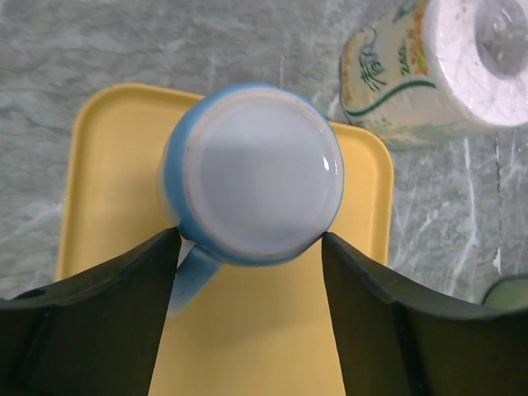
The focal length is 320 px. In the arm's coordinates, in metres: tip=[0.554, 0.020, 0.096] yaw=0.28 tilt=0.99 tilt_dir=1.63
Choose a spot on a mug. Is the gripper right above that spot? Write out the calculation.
Mug: at (252, 177)
Spot straight below the gripper: (250, 238)
Error right in the picture ≈ -0.007 m
Error up in the picture ≈ 0.024 m
Picture right, in the arm's axes = (cos(yaw), sin(yaw)) = (cos(0.28), sin(0.28)) = (0.961, 0.276)
Picture up, in the arm's axes = (-sin(yaw), cos(yaw)) = (-0.276, 0.961)
Move = error right × picture right + error up × picture up = -0.007 × (0.961, 0.276) + 0.024 × (-0.276, 0.961) = (-0.013, 0.021) m
Target = tip + move = (0.554, 0.020) + (-0.013, 0.021) = (0.541, 0.041) m
Length of the move = √((-0.013)² + 0.021²) = 0.025 m
Lined up (within 0.02 m)? 0.025 ≥ 0.02, so no
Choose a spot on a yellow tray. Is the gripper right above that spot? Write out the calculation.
Yellow tray: at (253, 336)
Spot straight below the gripper: (250, 238)
Error right in the picture ≈ 0.027 m
Error up in the picture ≈ -0.072 m
Picture right, in the arm's axes = (cos(yaw), sin(yaw)) = (cos(0.28), sin(0.28)) = (0.961, 0.276)
Picture up, in the arm's axes = (-sin(yaw), cos(yaw)) = (-0.276, 0.961)
Move = error right × picture right + error up × picture up = 0.027 × (0.961, 0.276) + (-0.072) × (-0.276, 0.961) = (0.046, -0.062) m
Target = tip + move = (0.554, 0.020) + (0.046, -0.062) = (0.600, -0.042) m
Length of the move = √(0.046² + (-0.062)²) = 0.077 m
Lined up (within 0.02 m)? 0.077 ≥ 0.02, so no
